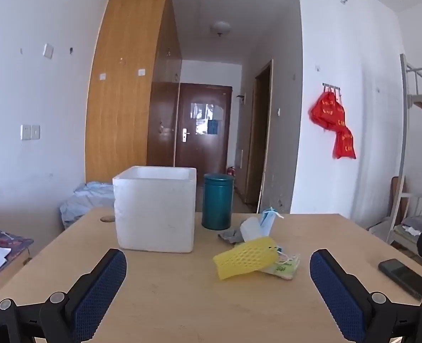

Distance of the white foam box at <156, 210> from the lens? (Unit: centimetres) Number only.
42.8
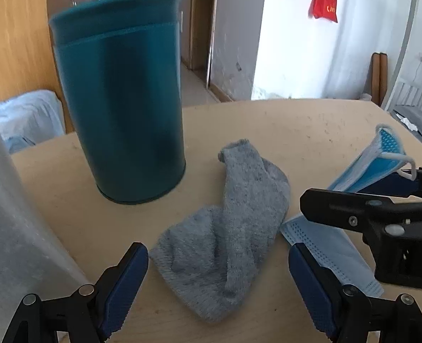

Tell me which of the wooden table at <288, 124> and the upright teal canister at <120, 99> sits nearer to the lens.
upright teal canister
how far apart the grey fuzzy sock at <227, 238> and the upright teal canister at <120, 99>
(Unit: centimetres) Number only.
9.9
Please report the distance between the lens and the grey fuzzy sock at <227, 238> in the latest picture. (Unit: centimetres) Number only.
12.1
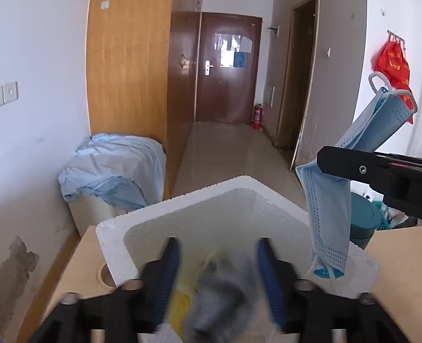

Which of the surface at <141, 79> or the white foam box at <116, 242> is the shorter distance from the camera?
white foam box at <116, 242>
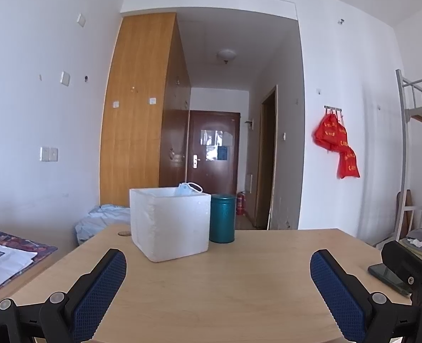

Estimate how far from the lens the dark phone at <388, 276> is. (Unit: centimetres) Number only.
34.1
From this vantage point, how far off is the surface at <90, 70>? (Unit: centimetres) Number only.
149.3
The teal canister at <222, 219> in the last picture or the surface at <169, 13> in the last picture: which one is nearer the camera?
teal canister at <222, 219> in the last picture
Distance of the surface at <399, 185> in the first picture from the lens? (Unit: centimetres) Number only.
119.5
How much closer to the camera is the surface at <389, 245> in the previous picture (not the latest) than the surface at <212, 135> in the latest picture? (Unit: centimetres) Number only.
406.4
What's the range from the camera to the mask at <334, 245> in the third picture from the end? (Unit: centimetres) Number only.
13.4
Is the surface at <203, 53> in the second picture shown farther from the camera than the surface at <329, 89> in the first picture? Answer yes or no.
Yes
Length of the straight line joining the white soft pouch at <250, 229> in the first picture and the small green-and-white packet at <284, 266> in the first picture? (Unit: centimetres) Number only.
11.7
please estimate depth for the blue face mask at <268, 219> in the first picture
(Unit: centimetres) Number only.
49.5
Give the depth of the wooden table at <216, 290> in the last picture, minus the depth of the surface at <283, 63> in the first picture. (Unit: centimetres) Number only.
-166.8
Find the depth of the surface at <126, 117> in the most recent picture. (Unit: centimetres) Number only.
186.1
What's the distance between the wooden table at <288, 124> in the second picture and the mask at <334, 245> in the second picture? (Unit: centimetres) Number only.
17.4
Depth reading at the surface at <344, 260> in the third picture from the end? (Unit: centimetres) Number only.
12.3
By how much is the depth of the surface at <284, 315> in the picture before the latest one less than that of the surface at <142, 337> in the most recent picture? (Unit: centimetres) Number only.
17.4
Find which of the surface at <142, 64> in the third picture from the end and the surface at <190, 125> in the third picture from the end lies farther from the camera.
surface at <190, 125> in the third picture from the end
